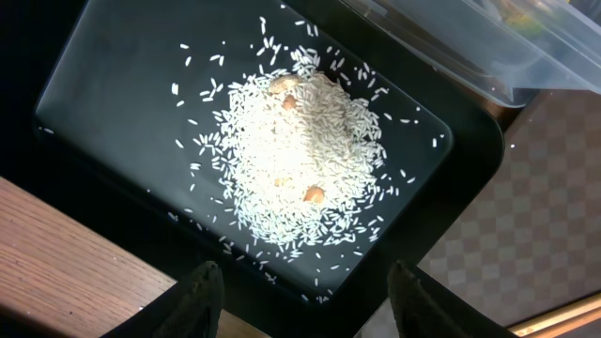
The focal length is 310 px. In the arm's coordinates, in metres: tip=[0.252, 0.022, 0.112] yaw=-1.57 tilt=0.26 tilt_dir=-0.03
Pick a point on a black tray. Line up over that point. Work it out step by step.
Black tray: pixel (111, 207)
Spot straight below the gripper: (299, 186)
Gap right in the picture ~ -0.126 m
Gap up in the picture ~ -0.014 m
Picture right, in the arm's axes = (cos(yaw), sin(yaw)) = (cos(-1.57), sin(-1.57)) = (0.001, -1.000)
Picture up, in the arm's axes = (-sin(yaw), cos(yaw)) = (1.000, 0.001)
Move = gap right * picture right + gap up * picture up = -0.126 * (0.001, -1.000) + (-0.014) * (1.000, 0.001) = (-0.014, 0.126) m
Goal = tip + move = (0.252, 0.022) + (-0.014, 0.126) = (0.238, 0.148) m
Distance to move = sqrt((-0.014)**2 + 0.126**2) = 0.127 m
Already lined up (within 0.02 m)? 0.127 >= 0.02, so no
